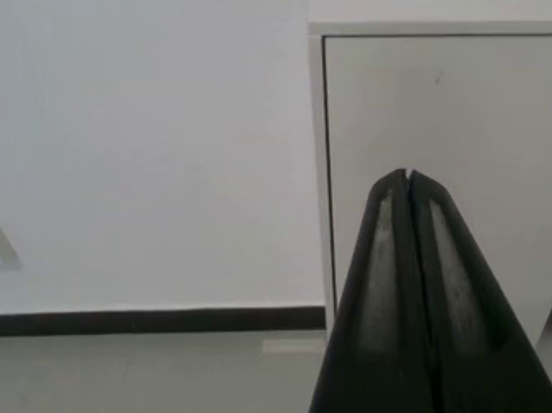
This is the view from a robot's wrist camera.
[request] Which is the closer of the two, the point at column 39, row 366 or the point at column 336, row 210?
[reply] The point at column 336, row 210 is the nearer one.
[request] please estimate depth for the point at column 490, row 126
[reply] I'd estimate 36.8 cm.
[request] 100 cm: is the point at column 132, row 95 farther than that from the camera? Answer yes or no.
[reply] no
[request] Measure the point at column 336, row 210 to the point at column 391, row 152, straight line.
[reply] Best guess: 7.1 cm.
